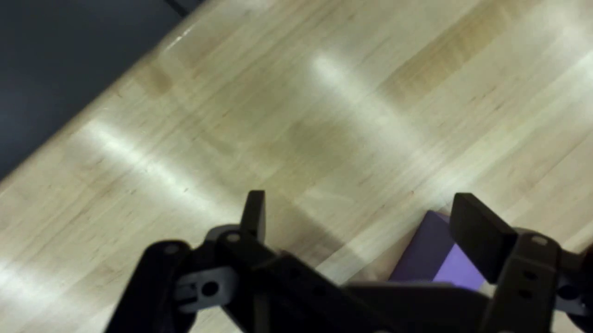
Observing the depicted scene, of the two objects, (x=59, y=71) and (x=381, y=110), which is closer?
(x=381, y=110)

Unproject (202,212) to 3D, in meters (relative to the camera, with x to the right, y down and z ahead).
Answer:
(-0.062, 0.030, 0.224)

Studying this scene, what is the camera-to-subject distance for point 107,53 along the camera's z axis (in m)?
1.06

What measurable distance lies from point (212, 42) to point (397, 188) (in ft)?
0.52

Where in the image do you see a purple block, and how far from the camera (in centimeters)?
[456,272], 23.0 centimeters

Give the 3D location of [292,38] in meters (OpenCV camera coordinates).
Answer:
(-0.003, -0.075, 0.199)

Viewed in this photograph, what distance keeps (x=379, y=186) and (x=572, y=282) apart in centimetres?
13.7

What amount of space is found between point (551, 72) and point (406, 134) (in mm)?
112

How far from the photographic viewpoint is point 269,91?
0.21m

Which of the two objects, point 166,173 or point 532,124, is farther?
point 532,124

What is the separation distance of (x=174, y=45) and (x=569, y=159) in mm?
297

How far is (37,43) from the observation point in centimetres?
101.7

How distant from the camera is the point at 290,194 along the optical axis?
0.23 metres

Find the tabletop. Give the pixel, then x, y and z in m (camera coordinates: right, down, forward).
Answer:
(278, 115), at (-0.012, -0.032, 0.212)

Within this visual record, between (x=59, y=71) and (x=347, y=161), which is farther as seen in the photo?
(x=59, y=71)

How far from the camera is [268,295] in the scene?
90mm

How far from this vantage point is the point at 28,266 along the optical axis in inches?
8.48

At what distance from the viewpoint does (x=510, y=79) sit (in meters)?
0.23

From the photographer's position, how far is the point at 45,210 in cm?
20.6
